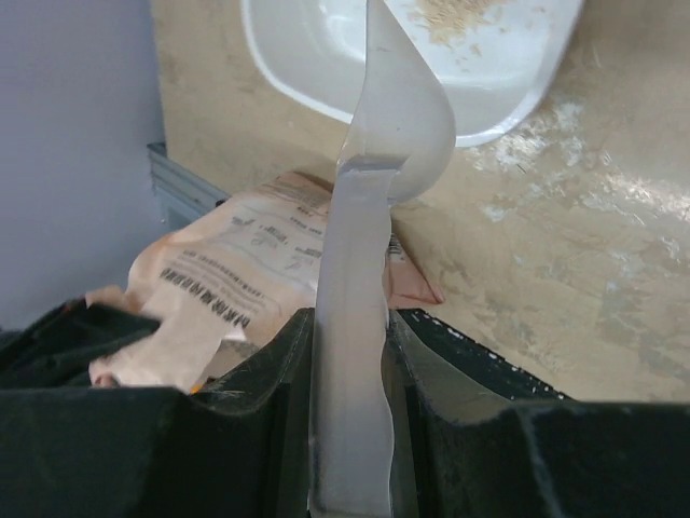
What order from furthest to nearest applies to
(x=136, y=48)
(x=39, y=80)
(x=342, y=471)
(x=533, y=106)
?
1. (x=136, y=48)
2. (x=39, y=80)
3. (x=533, y=106)
4. (x=342, y=471)

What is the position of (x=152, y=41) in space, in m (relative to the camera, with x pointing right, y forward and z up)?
(-0.300, 0.627, 0.335)

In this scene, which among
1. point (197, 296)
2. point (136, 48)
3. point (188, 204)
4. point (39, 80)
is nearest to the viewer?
point (197, 296)

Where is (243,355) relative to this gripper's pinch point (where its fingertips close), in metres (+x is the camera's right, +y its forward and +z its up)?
(-0.085, 0.182, -0.052)

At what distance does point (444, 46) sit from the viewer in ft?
1.142

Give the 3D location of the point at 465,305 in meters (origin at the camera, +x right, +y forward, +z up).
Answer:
(0.115, 0.438, -0.042)

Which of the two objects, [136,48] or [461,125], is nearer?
[461,125]

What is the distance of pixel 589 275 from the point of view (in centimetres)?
34.7

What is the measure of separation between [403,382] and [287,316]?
268 millimetres

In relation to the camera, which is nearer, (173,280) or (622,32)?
(622,32)

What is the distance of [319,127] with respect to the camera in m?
0.471

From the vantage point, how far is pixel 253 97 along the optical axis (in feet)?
1.704

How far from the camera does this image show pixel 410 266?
43.5cm

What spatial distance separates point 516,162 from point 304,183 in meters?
0.232

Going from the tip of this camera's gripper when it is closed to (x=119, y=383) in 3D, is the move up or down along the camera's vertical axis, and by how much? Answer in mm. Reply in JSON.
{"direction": "down", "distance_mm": 71}

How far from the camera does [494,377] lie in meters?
0.445

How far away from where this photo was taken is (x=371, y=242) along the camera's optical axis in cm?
14.1

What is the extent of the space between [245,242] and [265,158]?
0.633 ft

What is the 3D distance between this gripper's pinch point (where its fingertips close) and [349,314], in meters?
0.022

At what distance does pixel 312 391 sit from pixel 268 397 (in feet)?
0.152

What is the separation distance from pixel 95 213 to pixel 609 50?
0.726 meters

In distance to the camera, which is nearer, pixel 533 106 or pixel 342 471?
pixel 342 471

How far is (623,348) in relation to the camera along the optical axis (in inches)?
13.86

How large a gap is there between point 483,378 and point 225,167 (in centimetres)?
44.6

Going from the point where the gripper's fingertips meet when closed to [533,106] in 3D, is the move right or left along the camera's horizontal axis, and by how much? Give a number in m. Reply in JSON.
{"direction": "right", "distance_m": 0.109}

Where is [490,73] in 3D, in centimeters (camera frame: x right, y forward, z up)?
(10.8, 33.4, 15.2)

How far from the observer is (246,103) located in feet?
1.744
